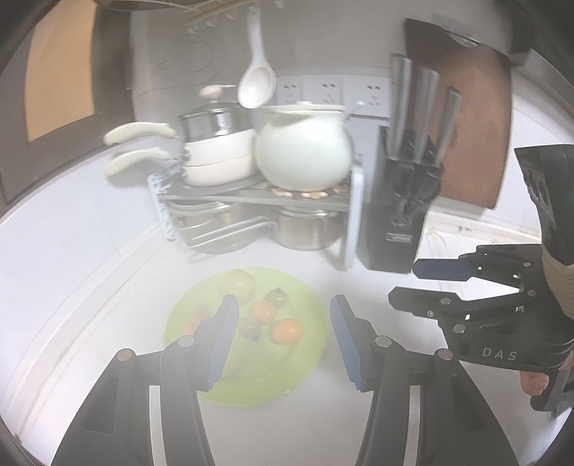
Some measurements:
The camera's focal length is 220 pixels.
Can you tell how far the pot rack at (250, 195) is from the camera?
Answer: Approximately 34 centimeters.
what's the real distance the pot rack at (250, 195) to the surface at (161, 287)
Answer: I get 23 centimeters.
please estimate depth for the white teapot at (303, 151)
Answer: It's about 27 centimeters away.
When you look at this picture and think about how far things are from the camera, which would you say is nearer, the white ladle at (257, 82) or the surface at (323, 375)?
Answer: Going with the surface at (323, 375).
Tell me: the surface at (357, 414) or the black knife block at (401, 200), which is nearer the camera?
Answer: That's the surface at (357, 414).
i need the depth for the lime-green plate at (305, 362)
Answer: I'd say 22 centimeters.
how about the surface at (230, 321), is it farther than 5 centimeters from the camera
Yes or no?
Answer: yes
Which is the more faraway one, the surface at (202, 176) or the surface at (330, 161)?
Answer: The surface at (202, 176) is farther.
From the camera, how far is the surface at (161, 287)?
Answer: That's 35 centimeters.
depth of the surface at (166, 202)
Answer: The camera is 41 centimeters from the surface at (166, 202).
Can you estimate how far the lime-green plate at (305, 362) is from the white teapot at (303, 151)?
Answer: Close to 26 centimeters.
